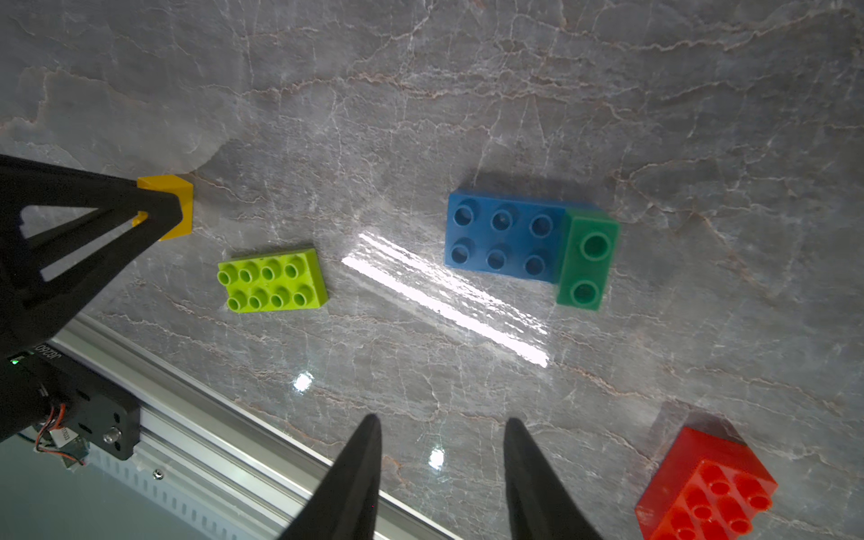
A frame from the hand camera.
The dark-green brick @ x=587, y=260 is the target. How far do I shift sideways and vertically to align in cm? Right: 5.1 cm; up: 4.0 cm.
The blue brick @ x=502, y=240 is the target. How far do I shift sideways and vertically to align in cm? Right: 2.5 cm; up: 3.7 cm.
Check: the aluminium rail @ x=187, y=420 lies to the left of the end effector? (Y/N) Y.
Determine if the end effector, advanced 20 cm along its pointing direction, would still be short of the aluminium rail @ x=187, y=420. (Y/N) N.
How far ahead of the fingertips is the dark-green brick @ x=587, y=260, measured along the gripper's pointing direction in cm? 3.4 cm.
